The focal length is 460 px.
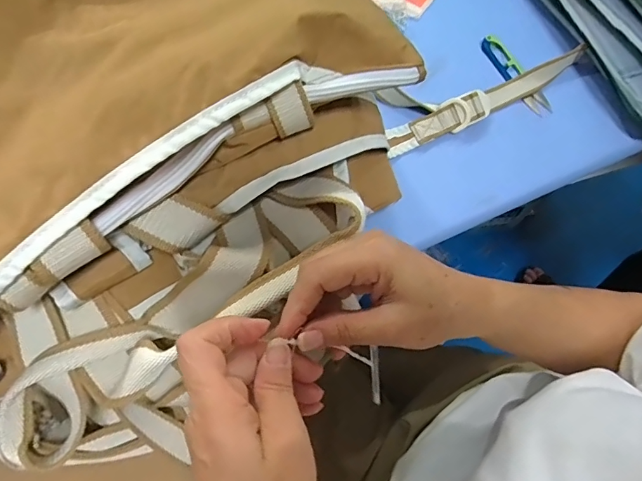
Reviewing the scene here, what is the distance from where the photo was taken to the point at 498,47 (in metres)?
0.532

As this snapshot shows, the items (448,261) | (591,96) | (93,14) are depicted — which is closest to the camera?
(93,14)

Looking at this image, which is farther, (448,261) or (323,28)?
(448,261)

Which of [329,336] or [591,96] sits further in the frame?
[591,96]

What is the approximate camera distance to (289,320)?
25.6cm

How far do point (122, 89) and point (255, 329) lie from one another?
157mm

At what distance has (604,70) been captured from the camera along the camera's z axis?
48.8 cm

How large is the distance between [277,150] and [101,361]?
0.185m

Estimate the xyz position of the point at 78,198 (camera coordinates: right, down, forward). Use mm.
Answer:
(-135, -24, 267)

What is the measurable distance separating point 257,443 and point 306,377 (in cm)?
5.5

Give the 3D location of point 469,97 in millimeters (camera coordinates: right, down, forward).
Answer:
(158, -152, 480)

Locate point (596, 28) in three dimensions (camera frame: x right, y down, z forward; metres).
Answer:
(0.303, -0.233, 0.487)

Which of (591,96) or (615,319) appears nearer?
(615,319)

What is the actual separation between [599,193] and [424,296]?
994 millimetres

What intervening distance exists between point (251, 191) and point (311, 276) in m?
0.098

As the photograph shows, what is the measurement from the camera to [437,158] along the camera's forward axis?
0.480 meters

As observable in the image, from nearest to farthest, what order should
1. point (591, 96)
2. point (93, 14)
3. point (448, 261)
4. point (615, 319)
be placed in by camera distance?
1. point (93, 14)
2. point (615, 319)
3. point (591, 96)
4. point (448, 261)

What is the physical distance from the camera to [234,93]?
0.275 m

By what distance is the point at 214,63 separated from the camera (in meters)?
0.272

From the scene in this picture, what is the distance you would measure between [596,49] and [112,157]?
50.3cm

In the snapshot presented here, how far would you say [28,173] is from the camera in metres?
0.267

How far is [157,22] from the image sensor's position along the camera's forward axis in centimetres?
28.7

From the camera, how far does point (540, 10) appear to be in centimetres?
55.1
